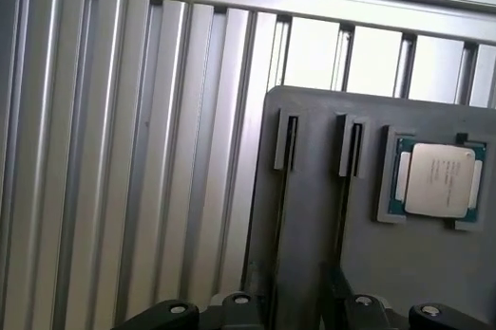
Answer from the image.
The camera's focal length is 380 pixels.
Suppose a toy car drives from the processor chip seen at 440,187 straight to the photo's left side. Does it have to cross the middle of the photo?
yes
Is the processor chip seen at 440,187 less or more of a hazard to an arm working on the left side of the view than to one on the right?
less
